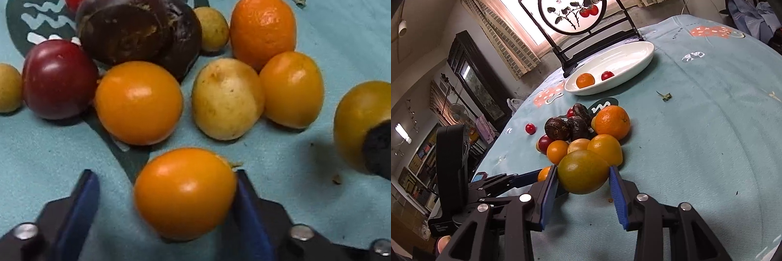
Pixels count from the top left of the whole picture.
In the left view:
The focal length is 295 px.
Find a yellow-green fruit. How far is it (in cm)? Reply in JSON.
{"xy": [372, 112], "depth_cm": 8.9}
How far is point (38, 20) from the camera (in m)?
0.17
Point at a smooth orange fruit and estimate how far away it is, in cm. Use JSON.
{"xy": [185, 193], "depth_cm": 9.6}
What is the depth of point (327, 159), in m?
0.14
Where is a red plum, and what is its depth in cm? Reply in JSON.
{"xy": [60, 79], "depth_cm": 12.1}
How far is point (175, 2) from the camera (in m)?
0.15
